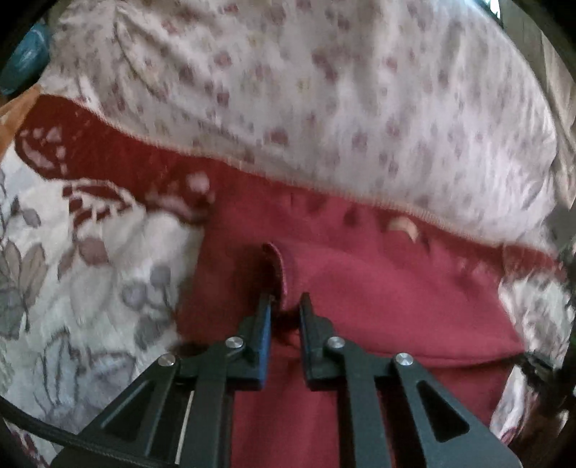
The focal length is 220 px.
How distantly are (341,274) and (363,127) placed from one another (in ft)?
0.747

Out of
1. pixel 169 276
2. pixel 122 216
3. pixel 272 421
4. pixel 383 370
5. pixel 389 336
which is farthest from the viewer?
pixel 122 216

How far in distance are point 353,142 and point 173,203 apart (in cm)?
24.3

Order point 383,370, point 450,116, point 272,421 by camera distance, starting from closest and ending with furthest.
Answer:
point 383,370, point 272,421, point 450,116

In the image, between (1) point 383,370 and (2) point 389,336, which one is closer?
(1) point 383,370

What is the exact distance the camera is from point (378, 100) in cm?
24.9

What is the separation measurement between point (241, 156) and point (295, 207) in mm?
125

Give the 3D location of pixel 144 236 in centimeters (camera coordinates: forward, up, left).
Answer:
(16.6, 0.4, 12.3)

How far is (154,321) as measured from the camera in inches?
5.30

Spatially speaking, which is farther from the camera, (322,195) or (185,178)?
(322,195)

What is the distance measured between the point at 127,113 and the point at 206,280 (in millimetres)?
307

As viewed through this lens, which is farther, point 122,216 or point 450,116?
point 450,116

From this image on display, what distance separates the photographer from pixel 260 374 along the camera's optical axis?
6.3 cm

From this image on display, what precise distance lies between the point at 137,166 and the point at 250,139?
0.160m

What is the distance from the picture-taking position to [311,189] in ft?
0.956

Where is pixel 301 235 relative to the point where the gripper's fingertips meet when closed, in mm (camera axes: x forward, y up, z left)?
(49, 39, -14)

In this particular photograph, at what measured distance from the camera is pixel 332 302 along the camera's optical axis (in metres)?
0.136

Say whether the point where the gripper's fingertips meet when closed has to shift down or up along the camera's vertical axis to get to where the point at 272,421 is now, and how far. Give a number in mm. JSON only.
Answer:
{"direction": "down", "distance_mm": 71}

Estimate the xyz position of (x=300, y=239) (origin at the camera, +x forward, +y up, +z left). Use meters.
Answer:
(0.177, 0.002, -0.013)

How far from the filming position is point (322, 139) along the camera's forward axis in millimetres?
276

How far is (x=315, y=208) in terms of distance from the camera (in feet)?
0.774

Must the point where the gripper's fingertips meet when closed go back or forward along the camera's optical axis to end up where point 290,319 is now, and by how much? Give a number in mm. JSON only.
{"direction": "back", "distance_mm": 22}

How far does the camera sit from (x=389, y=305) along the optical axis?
0.153m

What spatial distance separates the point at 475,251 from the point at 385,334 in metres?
0.393

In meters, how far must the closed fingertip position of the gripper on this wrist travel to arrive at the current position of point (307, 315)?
0.038

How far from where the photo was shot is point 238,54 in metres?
0.219

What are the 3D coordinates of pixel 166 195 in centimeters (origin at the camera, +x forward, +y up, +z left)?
(20.3, 4.8, 12.3)
